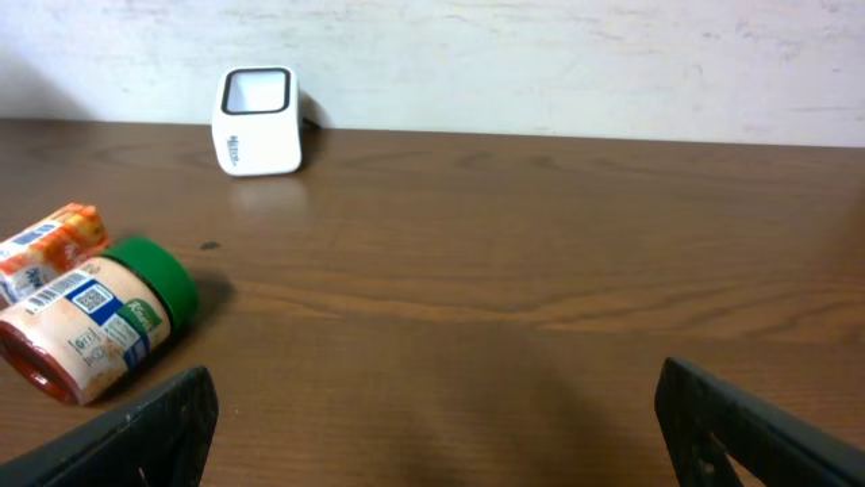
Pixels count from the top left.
In the gripper's forward direction, the gap from the tips to the barcode located at (x=73, y=279) measures 13.5 centimeters.
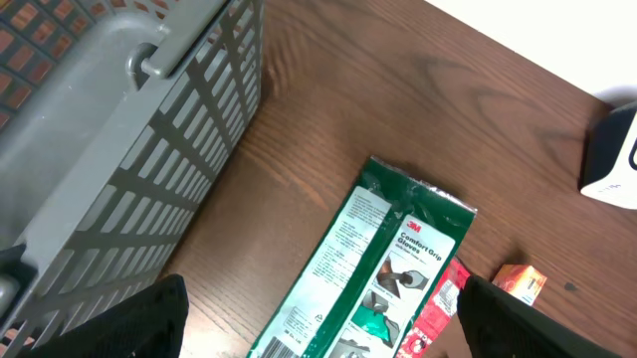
In the gripper's forward direction, the gap from the tips to the green package located at (x=359, y=293) measures 19.2 centimeters.
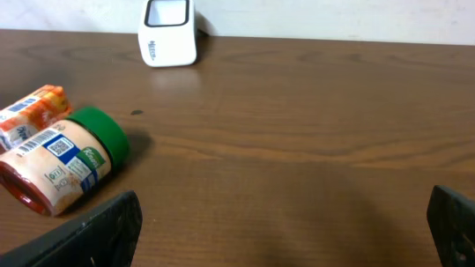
In the gripper's forward direction, the gap from the tips to the barcode located at (x=49, y=133) measures 13.6 centimeters.
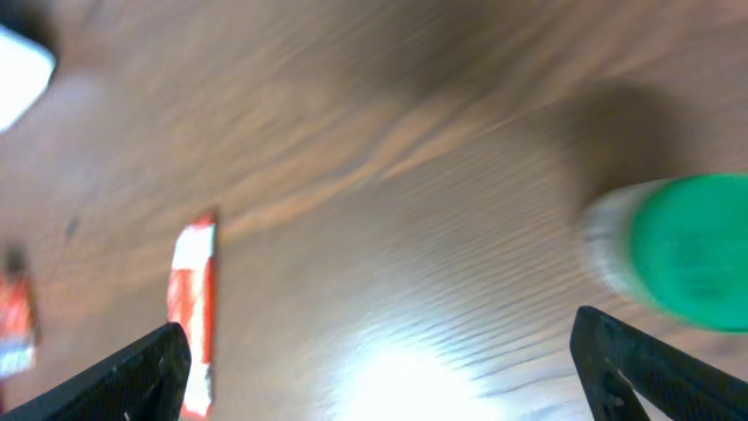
In the gripper's forward direction, the gap from the tips to the green-lidded jar located at (x=666, y=226) measures 6.5 centimeters.
